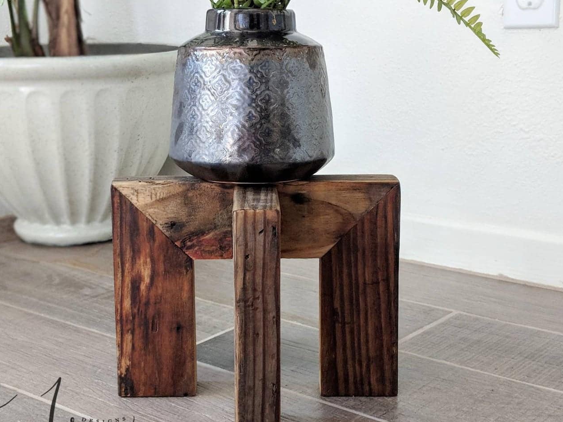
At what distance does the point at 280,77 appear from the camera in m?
0.78

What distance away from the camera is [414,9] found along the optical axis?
4.47ft

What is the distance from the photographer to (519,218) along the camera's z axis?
133 cm

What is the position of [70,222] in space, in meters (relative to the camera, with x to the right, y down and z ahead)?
(-0.42, 0.02, 1.53)

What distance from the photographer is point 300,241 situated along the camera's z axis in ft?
2.81

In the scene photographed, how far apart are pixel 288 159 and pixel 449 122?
648 mm

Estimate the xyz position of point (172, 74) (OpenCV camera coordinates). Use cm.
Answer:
(-22, -27, 151)

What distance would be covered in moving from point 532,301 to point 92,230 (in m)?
0.84

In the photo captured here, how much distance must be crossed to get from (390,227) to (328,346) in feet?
0.52

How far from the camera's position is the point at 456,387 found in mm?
918

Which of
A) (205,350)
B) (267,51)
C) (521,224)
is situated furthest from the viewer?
(521,224)

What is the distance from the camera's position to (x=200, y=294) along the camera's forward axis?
49.6 inches

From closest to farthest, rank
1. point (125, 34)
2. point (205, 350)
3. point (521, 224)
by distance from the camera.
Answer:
point (205, 350) < point (521, 224) < point (125, 34)

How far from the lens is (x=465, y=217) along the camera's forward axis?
139 centimetres

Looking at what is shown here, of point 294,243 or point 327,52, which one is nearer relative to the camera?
point 294,243

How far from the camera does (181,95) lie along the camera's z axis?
83 cm

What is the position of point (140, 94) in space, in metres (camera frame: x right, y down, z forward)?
(-0.27, -0.22, 1.44)

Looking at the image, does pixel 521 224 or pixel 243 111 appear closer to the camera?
pixel 243 111

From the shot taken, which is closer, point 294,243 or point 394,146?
point 294,243

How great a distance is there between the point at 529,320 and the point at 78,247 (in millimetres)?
869

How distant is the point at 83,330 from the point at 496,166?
0.74 metres

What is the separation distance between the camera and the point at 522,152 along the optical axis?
4.28 ft

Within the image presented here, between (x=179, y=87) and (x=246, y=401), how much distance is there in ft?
1.12
